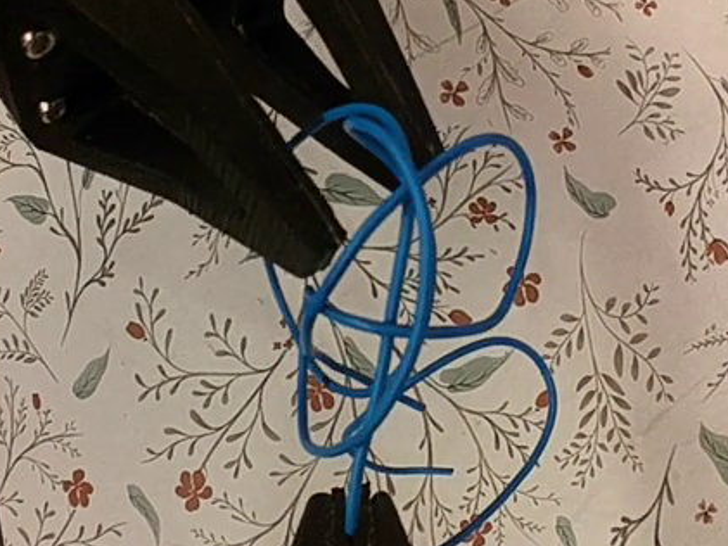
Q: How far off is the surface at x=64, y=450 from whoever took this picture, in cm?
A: 25.6 cm
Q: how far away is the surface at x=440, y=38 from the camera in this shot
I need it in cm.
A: 26.5 cm
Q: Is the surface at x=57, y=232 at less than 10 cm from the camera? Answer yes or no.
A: no
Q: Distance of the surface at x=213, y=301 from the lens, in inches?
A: 10.2 in
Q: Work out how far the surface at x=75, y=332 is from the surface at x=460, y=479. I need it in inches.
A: 7.6 in
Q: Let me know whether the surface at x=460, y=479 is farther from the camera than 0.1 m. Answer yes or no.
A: yes
